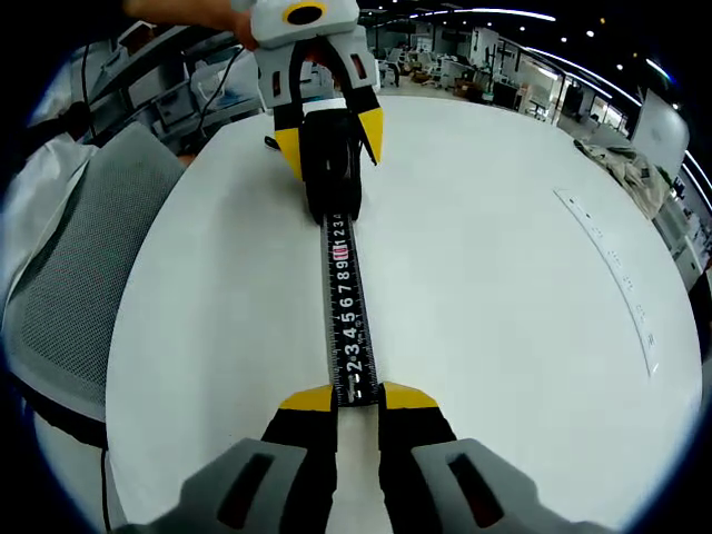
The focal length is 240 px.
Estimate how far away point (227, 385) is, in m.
0.12
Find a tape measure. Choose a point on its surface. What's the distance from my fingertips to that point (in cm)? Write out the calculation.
Where the fingertips would meet: at (367, 382), depth ≈ 12.5 cm
Tape measure: at (354, 378), depth ≈ 11.5 cm
Ahead = object depth − fingertip depth = 11.5 − 12.5 = -1.0 cm
Right of the fingertips ≈ -0.7 cm
Down from the fingertips ≈ -0.7 cm
Straight-line distance = √(ahead² + right² + down²) = √((-1.0)² + (-0.7)² + (-0.7)²) = 1.4 cm
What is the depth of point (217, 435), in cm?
10.4
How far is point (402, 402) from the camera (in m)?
0.08
